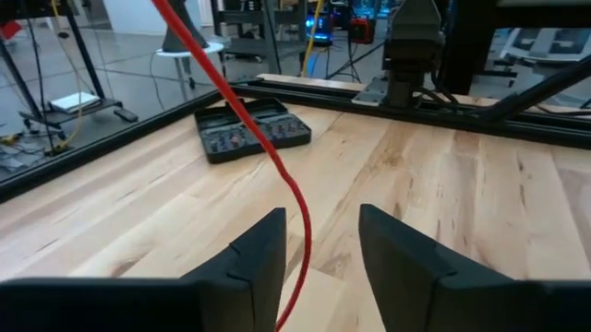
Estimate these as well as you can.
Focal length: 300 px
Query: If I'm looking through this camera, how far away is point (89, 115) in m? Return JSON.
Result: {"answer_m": 2.74}
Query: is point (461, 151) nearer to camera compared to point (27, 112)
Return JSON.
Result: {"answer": true}
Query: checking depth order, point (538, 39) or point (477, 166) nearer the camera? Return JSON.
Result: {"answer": "point (477, 166)"}
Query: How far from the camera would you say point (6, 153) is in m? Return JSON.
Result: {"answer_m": 2.14}
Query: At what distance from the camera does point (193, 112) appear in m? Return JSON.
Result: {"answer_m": 0.60}
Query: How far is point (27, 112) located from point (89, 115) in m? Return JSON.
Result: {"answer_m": 0.56}
